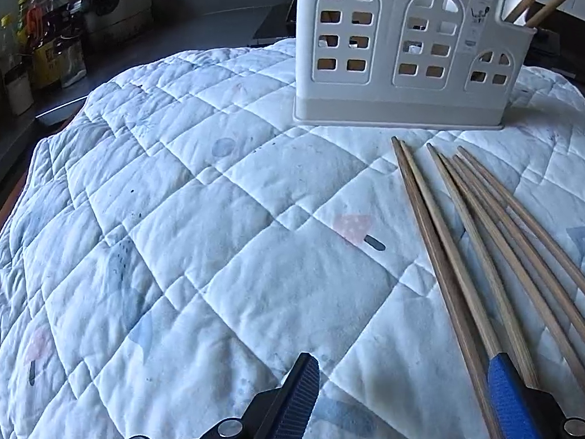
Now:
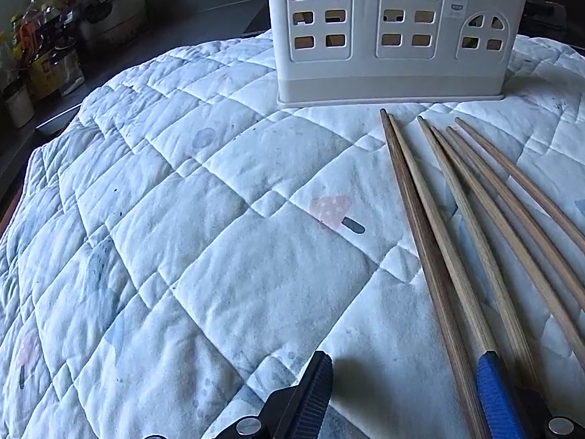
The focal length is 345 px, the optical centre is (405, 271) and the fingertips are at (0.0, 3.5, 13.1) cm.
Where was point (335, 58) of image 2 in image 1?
[354, 82]
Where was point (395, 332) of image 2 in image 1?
[417, 338]
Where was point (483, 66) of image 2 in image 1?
[488, 98]
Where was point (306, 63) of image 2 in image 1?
[326, 84]
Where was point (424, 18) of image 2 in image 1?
[440, 51]
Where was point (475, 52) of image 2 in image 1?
[482, 85]
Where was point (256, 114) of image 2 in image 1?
[274, 128]
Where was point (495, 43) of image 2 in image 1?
[500, 78]
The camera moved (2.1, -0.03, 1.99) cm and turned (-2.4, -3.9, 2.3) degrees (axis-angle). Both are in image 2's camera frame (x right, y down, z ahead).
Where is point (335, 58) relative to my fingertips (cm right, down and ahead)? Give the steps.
In image 1: (354, 82)
Lens distortion: too large to triangulate
Estimated depth ≈ 20.7 cm
Right of the camera ≈ -5.0 cm
Down from the camera ≈ -15.1 cm
Offset = (right, down, depth) - fingertips = (-5.0, -15.1, 20.7) - (0.0, 3.5, 13.1) = (-5.0, -18.6, 7.6) cm
Is that point where the fingertips would close? no
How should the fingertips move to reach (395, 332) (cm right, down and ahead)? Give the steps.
In image 1: (417, 338)
Lens distortion: small
With the camera's turn undone = (417, 338) rotated by (2.4, 3.9, -2.3) degrees = (443, 322)
Shift in x = 443 - 395 = 48 px
Pixels from centre = 443 - 405 = 38 px
Depth = (focal length × move right - pixels from centre × move ahead) / shift = (345 × 2.1 - 38 × 1.99) / 48 = (724.5 - 75.62) / 48 = 648.88 / 48 = 13.5 cm
Right of the camera = (x - centre x) × depth / focal length = (395 - 405) × 13.5 / 345 = -0.4 cm
Down from the camera = (y - centre y) × depth / focal length = (332 - 271) × 13.5 / 345 = 2.4 cm
Offset = (right, down, depth) - fingertips = (-0.4, 2.4, 13.5) - (0.0, 3.5, 13.1) = (-0.4, -1.1, 0.4) cm
Is that point where the fingertips would close? maybe
